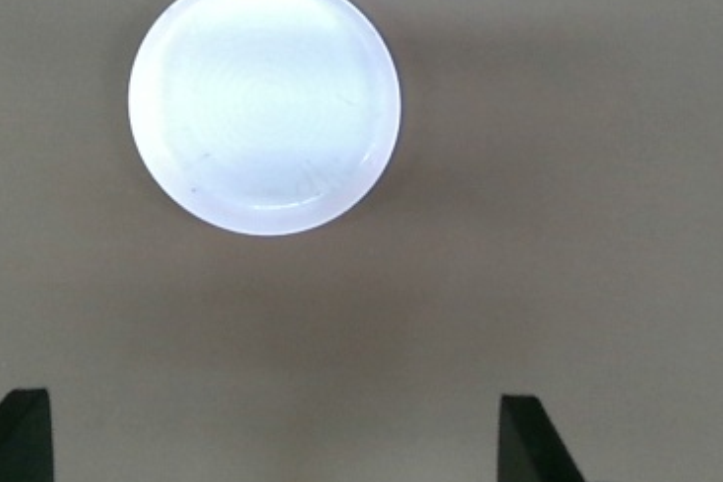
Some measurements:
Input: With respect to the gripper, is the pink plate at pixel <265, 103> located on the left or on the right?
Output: Hmm, left.
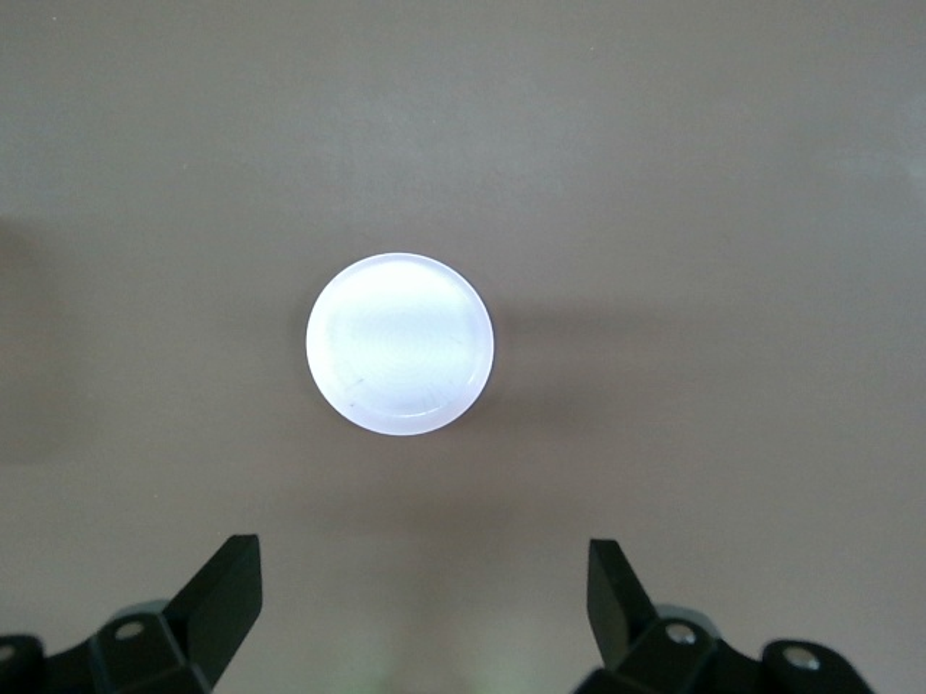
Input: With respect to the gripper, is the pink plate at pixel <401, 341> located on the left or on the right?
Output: Hmm, left.
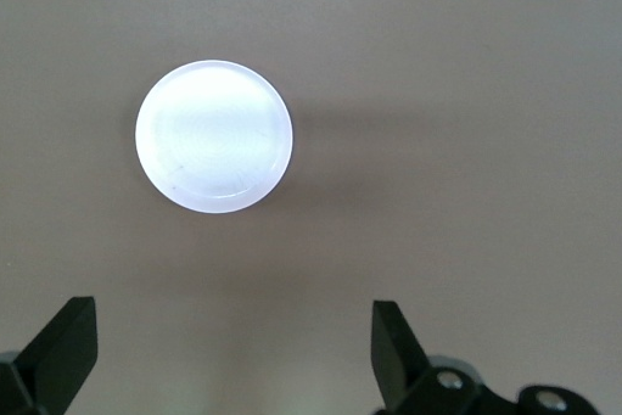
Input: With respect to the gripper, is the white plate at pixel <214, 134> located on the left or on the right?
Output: Hmm, left.
